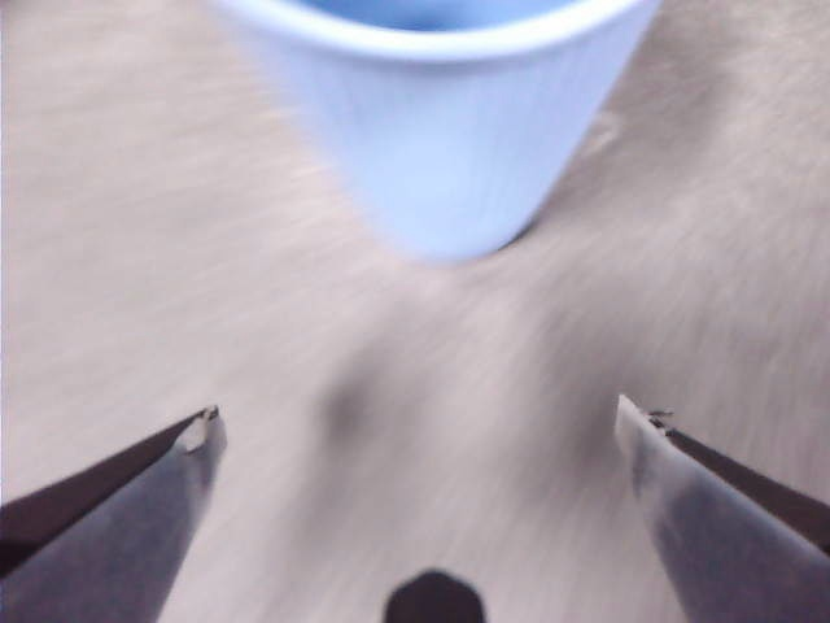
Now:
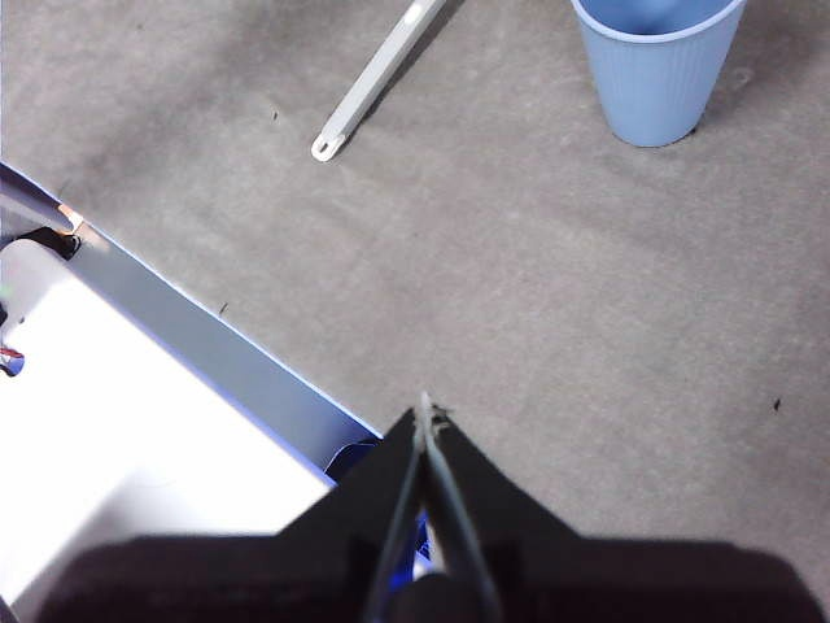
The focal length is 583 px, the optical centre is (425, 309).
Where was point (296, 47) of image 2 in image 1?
out of view
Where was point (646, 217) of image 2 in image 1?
[446, 415]
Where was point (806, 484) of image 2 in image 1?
out of view
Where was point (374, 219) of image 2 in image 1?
out of view
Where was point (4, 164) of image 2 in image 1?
out of view
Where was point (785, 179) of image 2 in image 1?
[693, 340]
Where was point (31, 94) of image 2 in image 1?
out of view
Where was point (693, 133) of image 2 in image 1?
[524, 236]
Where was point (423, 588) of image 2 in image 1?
on the gripper
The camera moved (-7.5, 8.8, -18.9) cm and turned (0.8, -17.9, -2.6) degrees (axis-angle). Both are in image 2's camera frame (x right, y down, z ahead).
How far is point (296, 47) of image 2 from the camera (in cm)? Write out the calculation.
In image 1: out of view, so can't triangulate
Depth by eye ~ 47.9 cm
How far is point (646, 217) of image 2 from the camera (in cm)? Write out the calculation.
In image 1: (446, 415)
Lens distortion: small
Corrected for the turn = (446, 415) rotated by (-0.8, 17.9, 2.6) degrees = (631, 436)
Disparity in y = 436 - 217 = 219 px
Pixels from centre = 436 - 309 = 127 px
Depth = (focal length * move down - pixels from centre * move ahead) / disparity = (583 * 8.8 - 127 * (-18.9)) / 219 = (5130.4 - (-2400.3)) / 219 = 7530.7 / 219 = 34.4 cm
